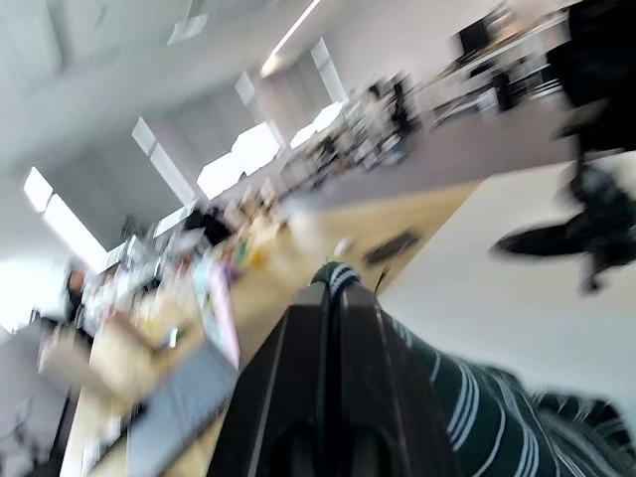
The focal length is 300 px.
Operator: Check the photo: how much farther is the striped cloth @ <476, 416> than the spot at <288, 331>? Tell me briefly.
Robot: 0.038 m more distance.
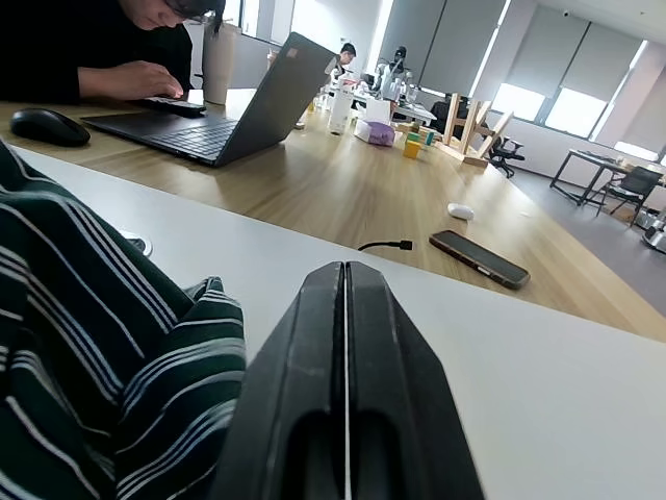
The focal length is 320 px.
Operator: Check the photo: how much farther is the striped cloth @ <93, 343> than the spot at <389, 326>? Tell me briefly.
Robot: 0.081 m more distance.
